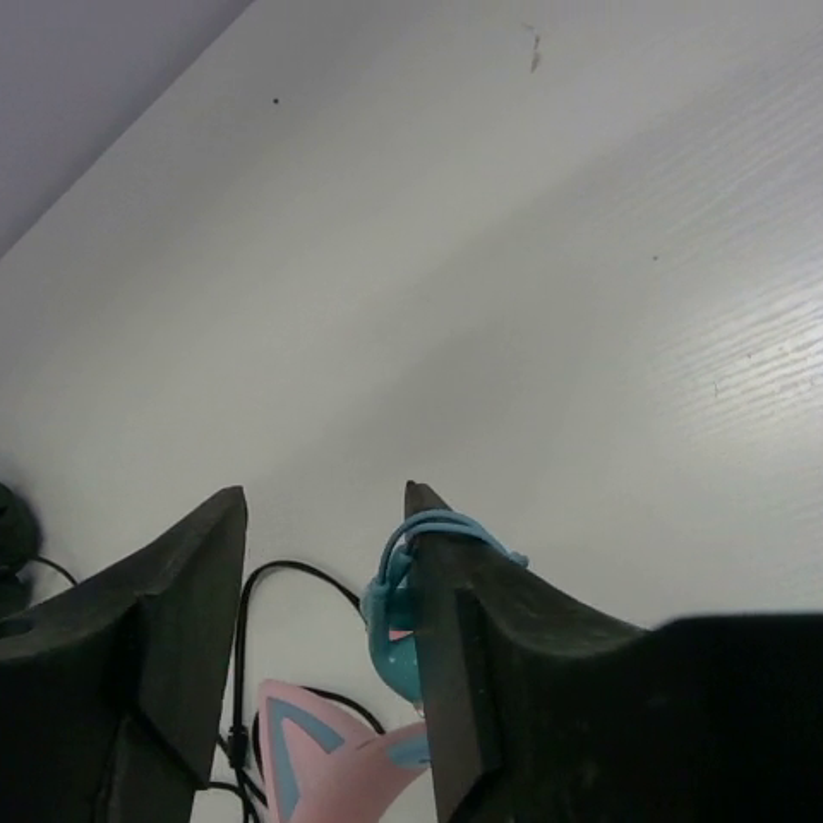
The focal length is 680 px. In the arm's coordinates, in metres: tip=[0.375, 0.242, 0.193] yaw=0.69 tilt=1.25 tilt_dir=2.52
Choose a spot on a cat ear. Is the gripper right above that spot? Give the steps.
Cat ear: pixel (312, 729)
Where the gripper would land: (585, 551)
Gap right in the picture: about -0.046 m
Gap up in the picture: about -0.056 m
Picture right, in the arm's axes = (cos(yaw), sin(yaw)) = (cos(0.69), sin(0.69)) = (0.771, 0.637)
Picture up, in the arm's axes = (-sin(yaw), cos(yaw)) = (-0.637, 0.771)
Move = gap right * picture right + gap up * picture up = -0.046 * (0.771, 0.637) + (-0.056) * (-0.637, 0.771) = (0.000, -0.072) m
Target = tip + move = (0.375, 0.242) + (0.000, -0.072) = (0.375, 0.170) m
Length of the move = sqrt(0.000^2 + (-0.072)^2) = 0.072 m
Lined up (within 0.02 m)? 0.072 >= 0.02, so no
